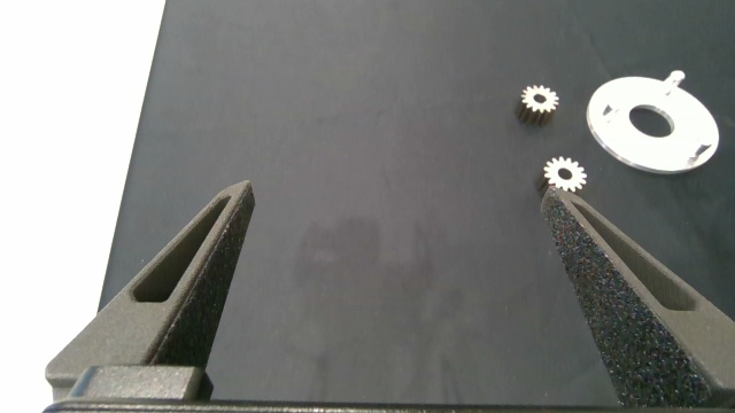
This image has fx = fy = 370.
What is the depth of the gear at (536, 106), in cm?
42.7
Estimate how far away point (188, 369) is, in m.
0.06
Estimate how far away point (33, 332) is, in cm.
33.8
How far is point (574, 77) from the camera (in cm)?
47.2
